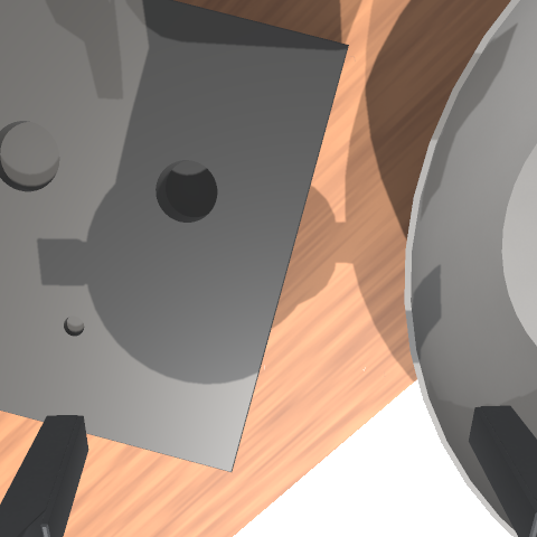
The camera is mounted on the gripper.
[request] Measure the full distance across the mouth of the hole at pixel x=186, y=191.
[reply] 0.9 inches
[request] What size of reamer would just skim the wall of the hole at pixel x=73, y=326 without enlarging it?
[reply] 0.3 inches
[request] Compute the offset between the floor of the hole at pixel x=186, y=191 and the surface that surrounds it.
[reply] 0.7 inches
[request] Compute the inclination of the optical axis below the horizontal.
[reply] 79 deg
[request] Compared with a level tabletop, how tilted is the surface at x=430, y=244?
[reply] 57 deg
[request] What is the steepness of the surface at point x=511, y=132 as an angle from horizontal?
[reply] 46 deg
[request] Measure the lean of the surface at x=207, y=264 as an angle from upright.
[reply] 90 deg
